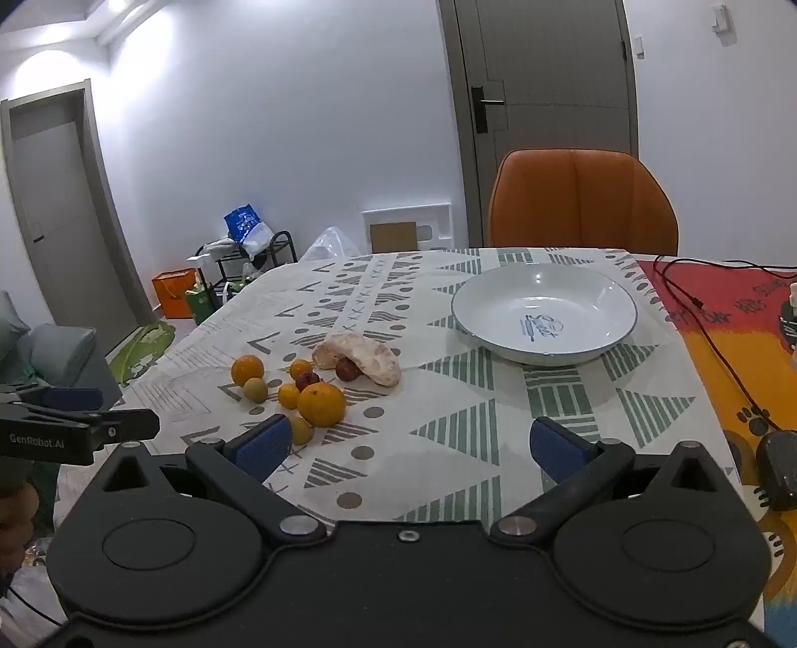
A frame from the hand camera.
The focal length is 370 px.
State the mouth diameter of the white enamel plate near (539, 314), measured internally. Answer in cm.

Around 19cm.

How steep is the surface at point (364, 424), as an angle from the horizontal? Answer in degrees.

Around 0 degrees.

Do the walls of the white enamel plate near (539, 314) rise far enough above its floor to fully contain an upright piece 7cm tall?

No.

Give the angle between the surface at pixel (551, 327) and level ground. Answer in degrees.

Around 2 degrees.

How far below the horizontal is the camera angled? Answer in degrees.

Around 30 degrees.

